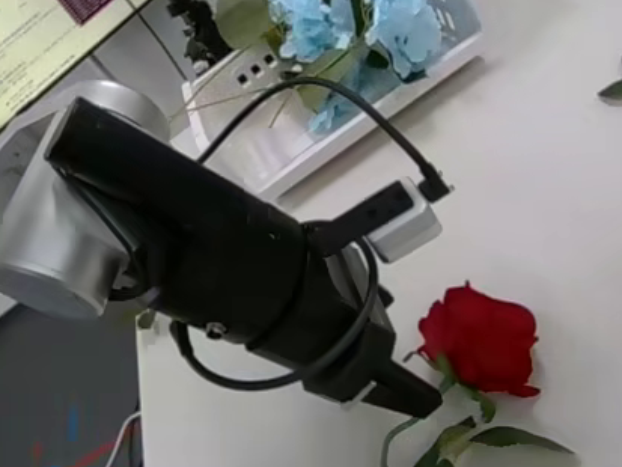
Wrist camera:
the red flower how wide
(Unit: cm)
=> 7.4
